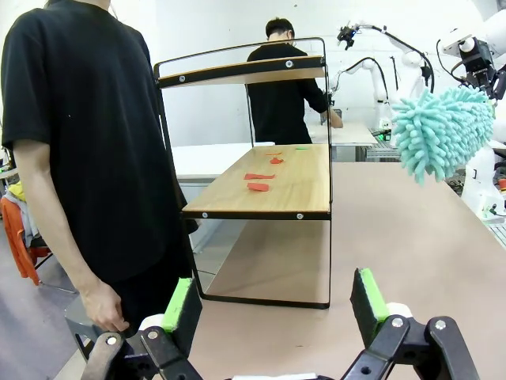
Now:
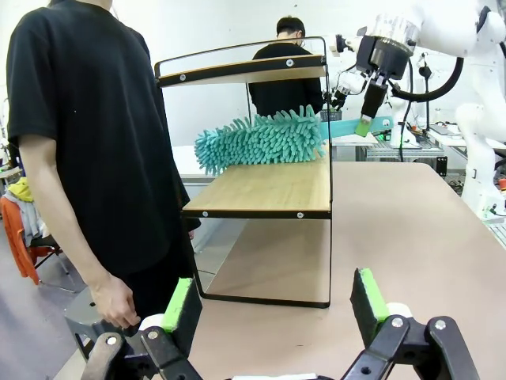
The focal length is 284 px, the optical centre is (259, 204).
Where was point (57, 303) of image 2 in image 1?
[57, 304]
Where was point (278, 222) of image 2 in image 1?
[278, 222]
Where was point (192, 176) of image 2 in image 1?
[192, 177]
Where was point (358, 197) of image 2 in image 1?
[358, 197]
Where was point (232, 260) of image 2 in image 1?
[231, 260]
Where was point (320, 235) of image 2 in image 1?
[320, 236]
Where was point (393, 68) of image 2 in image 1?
moved
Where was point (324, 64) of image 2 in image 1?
[324, 65]
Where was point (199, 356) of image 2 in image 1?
[199, 357]
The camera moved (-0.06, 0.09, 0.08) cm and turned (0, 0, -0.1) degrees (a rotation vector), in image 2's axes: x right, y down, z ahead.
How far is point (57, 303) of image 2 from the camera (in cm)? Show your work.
Same point in image 1: (57, 304)
Lens distortion: too large to triangulate
Depth ≈ 157.6 cm
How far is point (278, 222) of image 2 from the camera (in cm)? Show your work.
Same point in image 1: (278, 222)
Lens distortion: small
With the camera's turn undone = (278, 222) rotated by (0, 0, 0.1) degrees = (278, 222)
Shift in x = 278 − 278 = 0 px, too small to triangulate
Depth ≈ 68.1 cm
